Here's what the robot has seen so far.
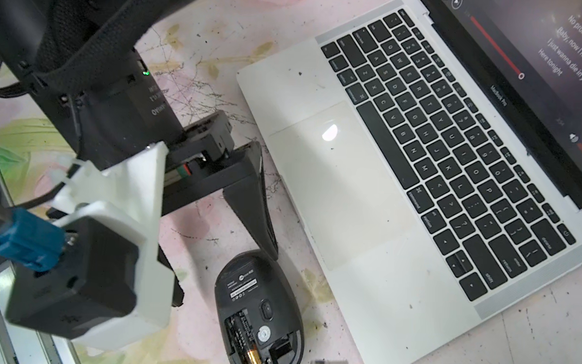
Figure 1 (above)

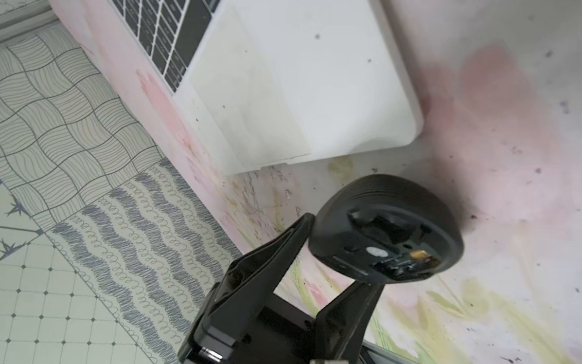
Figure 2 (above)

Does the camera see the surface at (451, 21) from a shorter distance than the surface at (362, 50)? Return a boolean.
true
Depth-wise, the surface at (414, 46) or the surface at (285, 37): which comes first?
I'd say the surface at (414, 46).
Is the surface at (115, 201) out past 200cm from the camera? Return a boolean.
false
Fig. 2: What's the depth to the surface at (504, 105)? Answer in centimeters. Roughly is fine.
That's 10cm.
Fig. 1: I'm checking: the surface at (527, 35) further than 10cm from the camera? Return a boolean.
true
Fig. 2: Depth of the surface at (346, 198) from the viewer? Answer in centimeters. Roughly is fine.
About 15cm.
